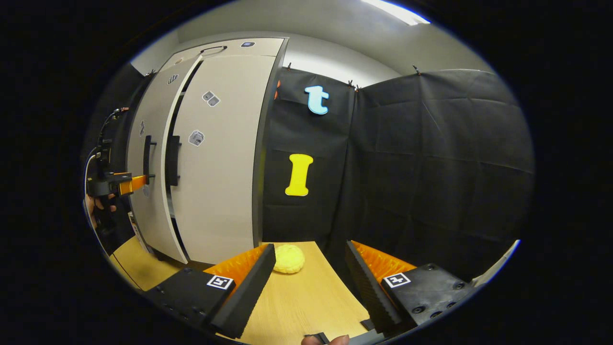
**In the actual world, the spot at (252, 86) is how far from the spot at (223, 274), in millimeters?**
Looks like 442mm.

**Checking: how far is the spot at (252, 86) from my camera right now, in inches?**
That's 12.8in.

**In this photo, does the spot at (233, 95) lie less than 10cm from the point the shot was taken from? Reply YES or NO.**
NO.

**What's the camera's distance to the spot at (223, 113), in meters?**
Around 0.311m.

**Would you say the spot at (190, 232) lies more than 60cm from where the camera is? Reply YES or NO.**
NO.

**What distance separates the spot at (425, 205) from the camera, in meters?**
The camera is 0.599m from the spot at (425, 205).

